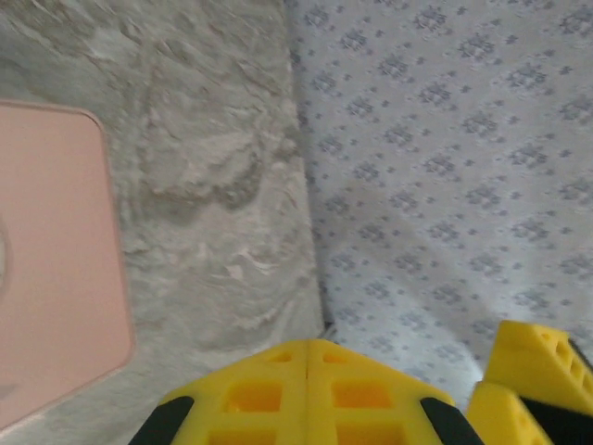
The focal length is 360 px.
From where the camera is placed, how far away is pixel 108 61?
34.1 centimetres

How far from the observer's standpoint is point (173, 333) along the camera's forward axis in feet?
1.314

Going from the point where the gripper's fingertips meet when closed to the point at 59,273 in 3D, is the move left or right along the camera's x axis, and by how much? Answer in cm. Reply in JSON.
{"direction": "left", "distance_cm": 14.6}

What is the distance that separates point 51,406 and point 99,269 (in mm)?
84

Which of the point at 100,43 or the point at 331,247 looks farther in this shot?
the point at 331,247

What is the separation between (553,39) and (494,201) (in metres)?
0.240

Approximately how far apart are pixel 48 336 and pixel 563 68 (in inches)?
26.42

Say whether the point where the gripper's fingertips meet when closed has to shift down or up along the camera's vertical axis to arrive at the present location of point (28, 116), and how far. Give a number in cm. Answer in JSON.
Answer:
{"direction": "up", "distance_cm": 9.5}

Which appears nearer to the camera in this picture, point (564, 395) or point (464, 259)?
point (564, 395)

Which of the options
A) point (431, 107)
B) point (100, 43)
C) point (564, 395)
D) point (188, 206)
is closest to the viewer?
point (564, 395)

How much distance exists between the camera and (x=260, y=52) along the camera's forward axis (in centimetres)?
55.3

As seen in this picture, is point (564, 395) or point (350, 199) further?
point (350, 199)

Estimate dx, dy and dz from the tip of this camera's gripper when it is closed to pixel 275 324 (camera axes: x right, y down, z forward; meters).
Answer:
(-0.032, 0.128, 0.484)

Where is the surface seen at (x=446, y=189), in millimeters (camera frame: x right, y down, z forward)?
(256, -56, 611)

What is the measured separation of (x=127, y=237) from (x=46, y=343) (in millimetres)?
154

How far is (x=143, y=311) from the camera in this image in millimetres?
368

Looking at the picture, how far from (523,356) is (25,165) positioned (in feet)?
0.941

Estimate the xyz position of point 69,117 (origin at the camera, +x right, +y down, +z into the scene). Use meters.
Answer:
(-0.141, -0.066, 0.226)

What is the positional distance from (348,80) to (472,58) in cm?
19.7

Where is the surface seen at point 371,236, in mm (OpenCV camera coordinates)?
(144, 27, 684)

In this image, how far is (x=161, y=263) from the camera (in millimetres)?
390

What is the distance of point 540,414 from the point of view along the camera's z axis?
0.185 meters

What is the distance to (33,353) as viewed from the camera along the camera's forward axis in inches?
8.14

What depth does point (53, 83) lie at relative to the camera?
0.298 meters

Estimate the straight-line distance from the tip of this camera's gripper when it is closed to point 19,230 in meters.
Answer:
0.193

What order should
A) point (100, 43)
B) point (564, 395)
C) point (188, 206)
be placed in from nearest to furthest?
1. point (564, 395)
2. point (100, 43)
3. point (188, 206)

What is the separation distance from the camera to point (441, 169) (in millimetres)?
608
